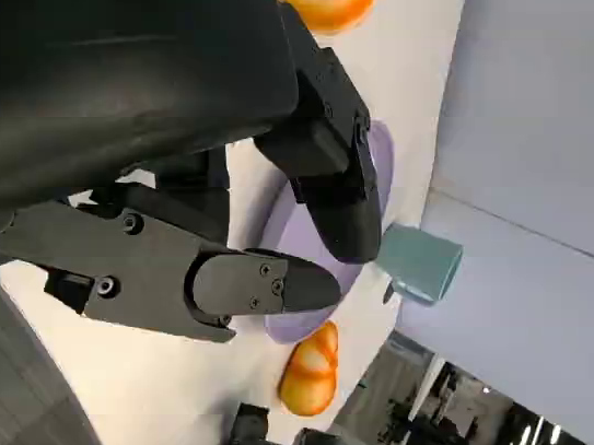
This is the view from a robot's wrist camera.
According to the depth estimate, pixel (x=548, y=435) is 4415mm from the camera.
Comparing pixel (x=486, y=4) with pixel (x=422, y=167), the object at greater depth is pixel (x=422, y=167).
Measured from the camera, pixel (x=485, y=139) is 589mm away.
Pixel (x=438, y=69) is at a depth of 518mm.
